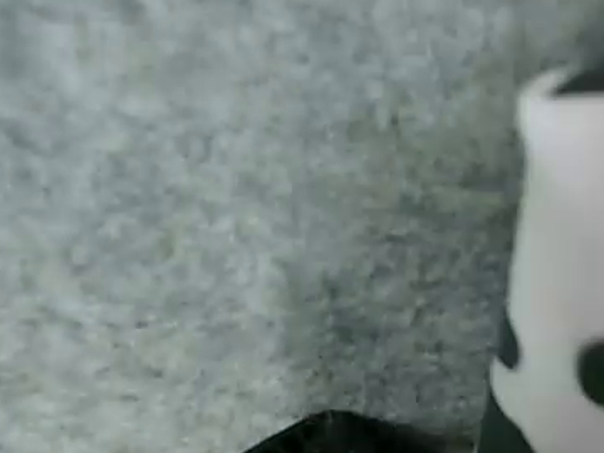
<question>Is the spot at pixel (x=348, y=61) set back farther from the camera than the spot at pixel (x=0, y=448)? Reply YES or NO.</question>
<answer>NO</answer>
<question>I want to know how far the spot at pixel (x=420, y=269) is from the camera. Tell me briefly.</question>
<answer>The spot at pixel (x=420, y=269) sits about 10.0 centimetres away.</answer>
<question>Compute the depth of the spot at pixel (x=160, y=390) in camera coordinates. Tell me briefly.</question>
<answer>11.4 centimetres.</answer>
